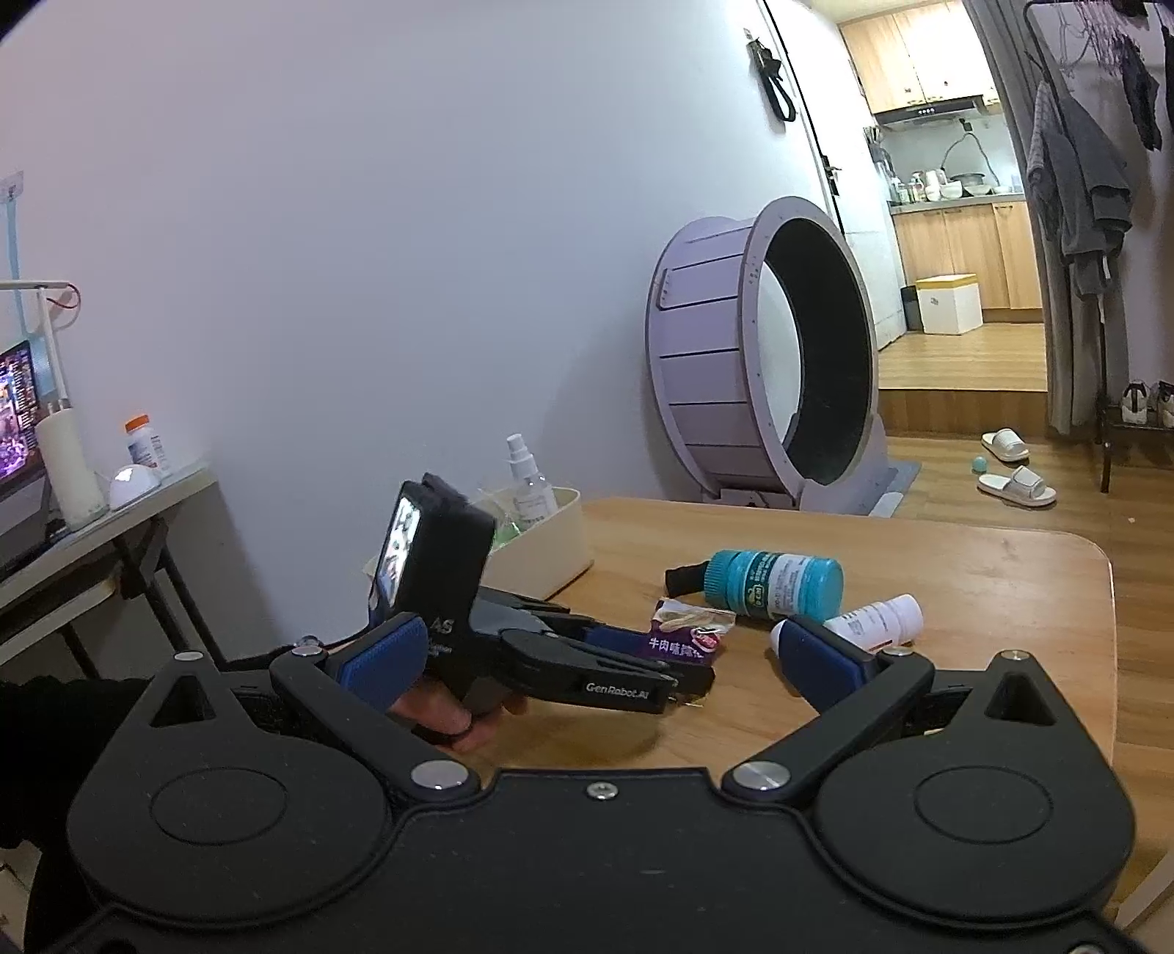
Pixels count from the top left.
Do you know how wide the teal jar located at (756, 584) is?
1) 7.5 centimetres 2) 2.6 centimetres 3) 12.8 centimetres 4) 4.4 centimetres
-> 4
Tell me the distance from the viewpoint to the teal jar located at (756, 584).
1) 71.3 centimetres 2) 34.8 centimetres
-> 2
